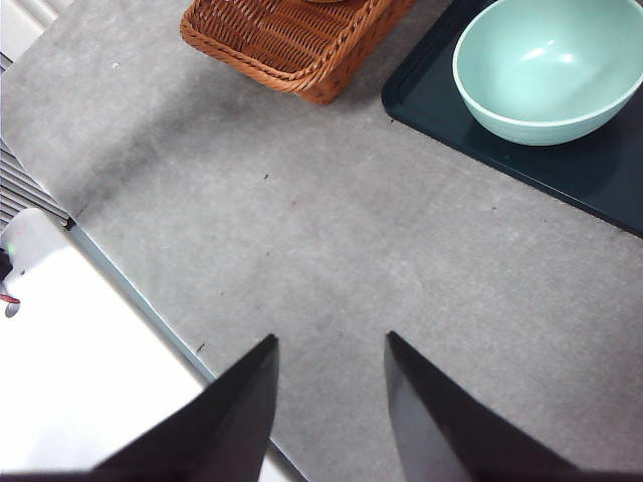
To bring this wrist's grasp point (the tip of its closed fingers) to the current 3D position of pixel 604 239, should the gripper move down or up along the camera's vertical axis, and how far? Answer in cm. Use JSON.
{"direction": "up", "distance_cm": 3.0}

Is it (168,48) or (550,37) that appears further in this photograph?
(168,48)

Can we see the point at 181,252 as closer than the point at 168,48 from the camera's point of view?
Yes

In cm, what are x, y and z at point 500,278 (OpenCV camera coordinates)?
(11.5, 2.6, 30.5)

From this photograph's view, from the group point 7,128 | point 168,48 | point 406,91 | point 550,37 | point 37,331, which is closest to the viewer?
point 550,37

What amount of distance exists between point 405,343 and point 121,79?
1.778ft

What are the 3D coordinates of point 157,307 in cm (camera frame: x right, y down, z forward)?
(-14.7, 5.8, 38.8)

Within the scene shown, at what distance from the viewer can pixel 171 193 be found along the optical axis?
43.7 cm

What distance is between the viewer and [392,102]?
1.271 ft

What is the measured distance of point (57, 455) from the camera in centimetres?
36.3

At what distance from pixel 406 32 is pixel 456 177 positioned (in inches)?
6.42

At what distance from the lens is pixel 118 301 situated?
16.01 inches

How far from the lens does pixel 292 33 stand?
0.455m

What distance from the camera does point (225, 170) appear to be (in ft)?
1.398

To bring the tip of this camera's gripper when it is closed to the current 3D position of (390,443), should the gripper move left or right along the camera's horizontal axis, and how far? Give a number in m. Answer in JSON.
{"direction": "right", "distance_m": 0.037}

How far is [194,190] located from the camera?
0.429 m

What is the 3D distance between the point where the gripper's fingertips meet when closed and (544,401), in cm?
20.4

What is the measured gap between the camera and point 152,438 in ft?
0.246

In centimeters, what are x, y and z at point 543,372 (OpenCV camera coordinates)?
(12.9, 8.0, 27.6)

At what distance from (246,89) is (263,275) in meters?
0.205

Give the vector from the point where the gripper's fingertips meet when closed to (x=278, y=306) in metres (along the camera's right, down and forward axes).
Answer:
(-0.040, 0.023, 0.228)

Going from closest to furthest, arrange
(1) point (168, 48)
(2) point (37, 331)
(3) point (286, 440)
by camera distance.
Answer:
(3) point (286, 440) < (2) point (37, 331) < (1) point (168, 48)

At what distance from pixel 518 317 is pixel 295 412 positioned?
0.532 ft

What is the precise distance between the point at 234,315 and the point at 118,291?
4.99 inches

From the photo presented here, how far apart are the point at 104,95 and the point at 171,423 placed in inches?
21.66

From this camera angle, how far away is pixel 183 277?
0.392m
